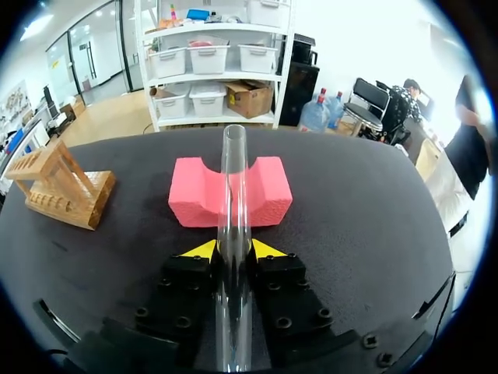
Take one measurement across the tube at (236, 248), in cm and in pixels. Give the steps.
True size ≈ 2.0 cm
Endpoints: (217, 248), (250, 248)
Apparent size = 250 - 217 = 33 px
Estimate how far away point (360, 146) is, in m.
0.23
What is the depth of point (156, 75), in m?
0.99
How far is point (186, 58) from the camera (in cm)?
97.8
